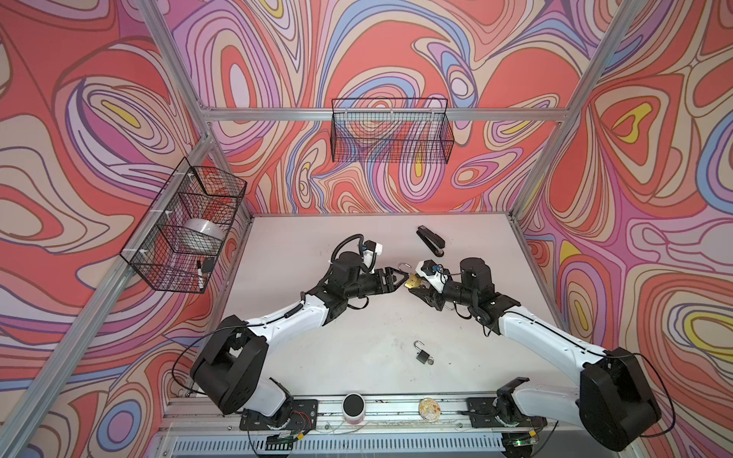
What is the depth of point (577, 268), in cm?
90.4
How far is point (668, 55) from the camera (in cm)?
64.9
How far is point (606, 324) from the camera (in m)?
0.794
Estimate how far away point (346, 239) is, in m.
0.633
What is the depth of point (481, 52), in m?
0.828
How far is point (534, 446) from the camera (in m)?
0.706
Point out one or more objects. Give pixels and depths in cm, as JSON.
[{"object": "white tape roll", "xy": [205, 235], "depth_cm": 70.8}, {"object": "black stapler", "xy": [436, 244], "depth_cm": 108.4}]
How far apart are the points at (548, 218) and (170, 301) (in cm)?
129.6
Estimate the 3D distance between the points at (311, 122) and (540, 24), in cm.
72.6
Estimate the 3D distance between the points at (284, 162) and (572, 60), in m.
0.994
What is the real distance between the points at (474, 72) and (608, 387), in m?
0.871
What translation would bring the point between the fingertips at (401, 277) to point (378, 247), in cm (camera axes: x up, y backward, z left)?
8.7, 2.6, 6.7
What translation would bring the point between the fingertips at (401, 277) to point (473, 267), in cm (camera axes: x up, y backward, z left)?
4.1, 14.9, -14.9
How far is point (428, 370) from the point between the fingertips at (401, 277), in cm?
28.7
